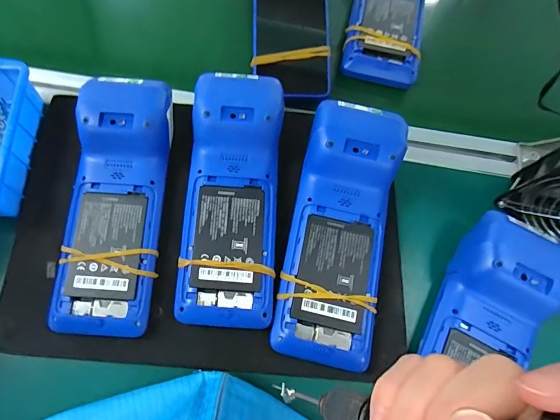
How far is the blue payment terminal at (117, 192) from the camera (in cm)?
32.5
